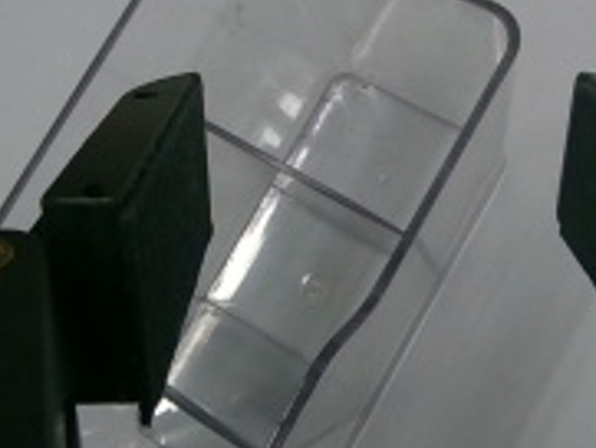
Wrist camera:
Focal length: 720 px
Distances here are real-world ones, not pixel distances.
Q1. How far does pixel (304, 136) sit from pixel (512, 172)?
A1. 6.6 centimeters

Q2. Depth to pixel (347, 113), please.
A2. 22.5 centimeters

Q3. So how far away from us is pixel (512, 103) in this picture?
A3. 21.1 centimeters

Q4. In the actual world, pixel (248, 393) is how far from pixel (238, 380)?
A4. 0.5 centimeters

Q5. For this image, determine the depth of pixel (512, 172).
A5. 20.9 centimeters

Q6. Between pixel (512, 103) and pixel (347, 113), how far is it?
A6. 5.1 centimeters

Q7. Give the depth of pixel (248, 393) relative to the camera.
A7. 22.1 centimeters

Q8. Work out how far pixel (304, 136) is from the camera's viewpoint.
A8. 22.8 centimeters

